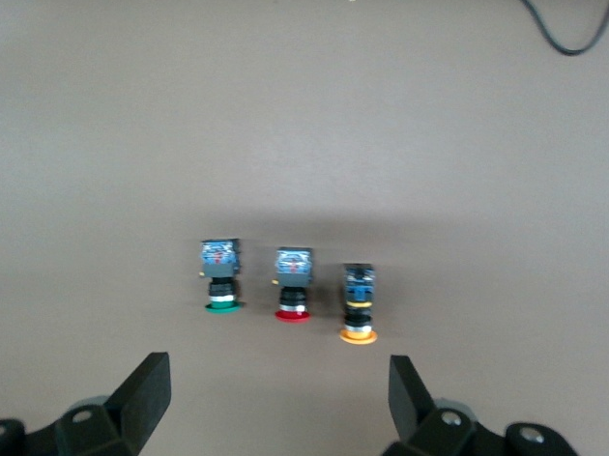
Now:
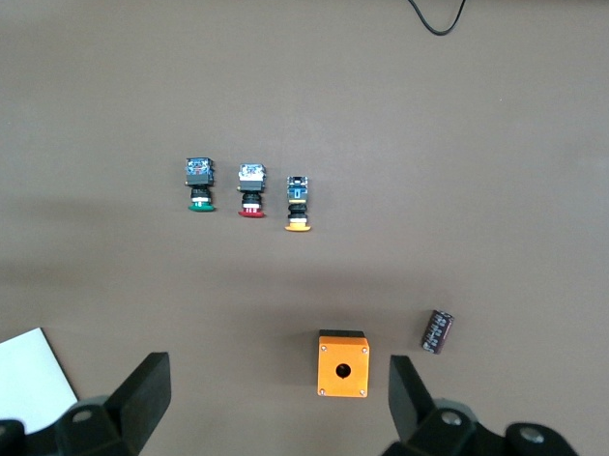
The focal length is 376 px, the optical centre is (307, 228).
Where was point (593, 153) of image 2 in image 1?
out of view
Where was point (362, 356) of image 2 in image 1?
out of view
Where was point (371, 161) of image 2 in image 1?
[465, 241]
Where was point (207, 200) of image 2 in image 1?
[231, 298]
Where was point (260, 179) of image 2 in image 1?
[306, 271]
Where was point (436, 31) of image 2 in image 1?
[567, 50]
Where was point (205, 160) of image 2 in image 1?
[227, 243]
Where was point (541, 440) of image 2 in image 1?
on the gripper
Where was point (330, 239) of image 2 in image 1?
[404, 348]
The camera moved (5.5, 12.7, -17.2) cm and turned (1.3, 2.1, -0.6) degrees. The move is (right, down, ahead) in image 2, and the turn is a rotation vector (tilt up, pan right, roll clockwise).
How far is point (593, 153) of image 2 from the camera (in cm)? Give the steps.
Match in image 1: out of view, so can't triangulate
Estimated depth: about 56.4 cm
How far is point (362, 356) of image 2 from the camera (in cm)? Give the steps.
Match in image 1: out of view, so can't triangulate
Estimated depth: about 53.5 cm
